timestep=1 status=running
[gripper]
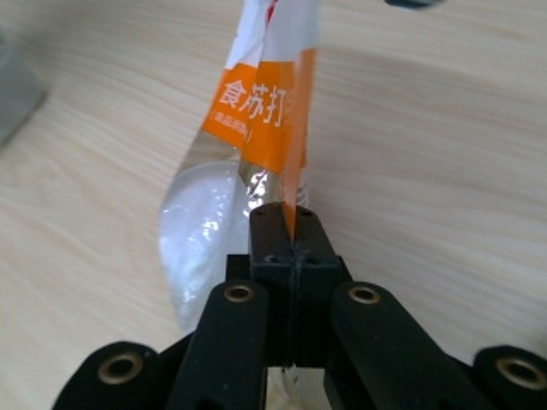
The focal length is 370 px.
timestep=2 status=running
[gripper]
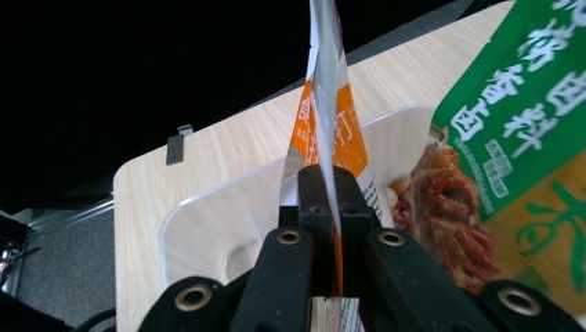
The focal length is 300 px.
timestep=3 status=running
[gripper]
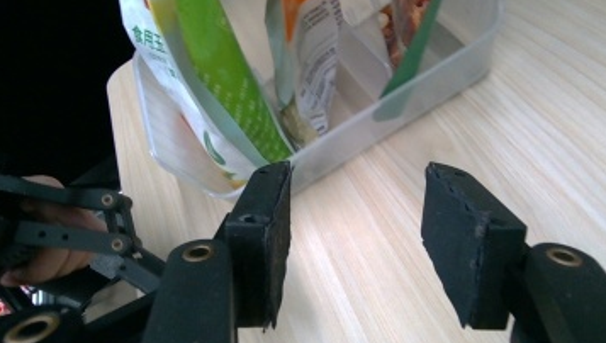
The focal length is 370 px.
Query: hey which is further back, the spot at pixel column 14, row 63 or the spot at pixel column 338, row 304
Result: the spot at pixel column 14, row 63
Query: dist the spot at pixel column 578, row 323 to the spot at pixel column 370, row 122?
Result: 19.5cm
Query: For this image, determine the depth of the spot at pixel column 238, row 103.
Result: 22.2cm
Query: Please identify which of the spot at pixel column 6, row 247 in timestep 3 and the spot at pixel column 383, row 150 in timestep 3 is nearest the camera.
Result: the spot at pixel column 6, row 247 in timestep 3
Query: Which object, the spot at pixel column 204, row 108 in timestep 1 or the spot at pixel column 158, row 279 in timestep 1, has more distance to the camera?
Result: the spot at pixel column 204, row 108 in timestep 1
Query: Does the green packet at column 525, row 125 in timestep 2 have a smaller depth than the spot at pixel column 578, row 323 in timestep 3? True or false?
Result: false
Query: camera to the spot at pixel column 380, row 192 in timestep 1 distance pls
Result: 21.7cm
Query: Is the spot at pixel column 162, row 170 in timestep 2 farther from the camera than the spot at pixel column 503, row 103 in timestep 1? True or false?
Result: true
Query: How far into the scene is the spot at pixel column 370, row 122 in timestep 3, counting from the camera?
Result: 23.9cm
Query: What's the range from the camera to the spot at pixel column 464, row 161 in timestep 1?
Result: 21.5cm
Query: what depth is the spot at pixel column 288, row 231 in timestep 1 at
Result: 9.1cm
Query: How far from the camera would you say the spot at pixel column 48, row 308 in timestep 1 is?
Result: 22.9cm
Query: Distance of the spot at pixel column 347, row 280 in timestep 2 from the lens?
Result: 7.7cm
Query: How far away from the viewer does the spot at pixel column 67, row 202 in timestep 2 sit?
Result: 112.4cm
